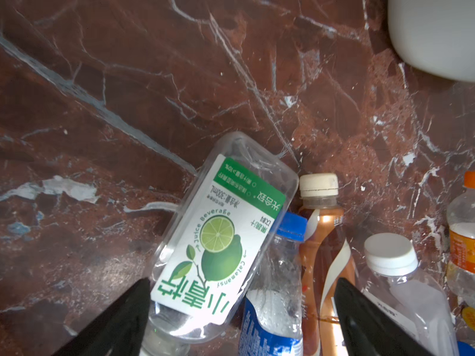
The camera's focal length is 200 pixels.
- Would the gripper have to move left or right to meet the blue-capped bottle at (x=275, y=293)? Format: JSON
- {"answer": "right"}
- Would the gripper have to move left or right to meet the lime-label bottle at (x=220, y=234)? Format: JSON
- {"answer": "left"}
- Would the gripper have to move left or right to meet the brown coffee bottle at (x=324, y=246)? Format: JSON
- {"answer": "right"}
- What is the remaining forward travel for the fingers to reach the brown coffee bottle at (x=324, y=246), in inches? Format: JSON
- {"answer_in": 2.3}
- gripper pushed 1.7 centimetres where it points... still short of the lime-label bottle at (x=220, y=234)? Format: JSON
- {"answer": true}
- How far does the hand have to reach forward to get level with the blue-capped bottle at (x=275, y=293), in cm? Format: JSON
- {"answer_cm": 3.1}
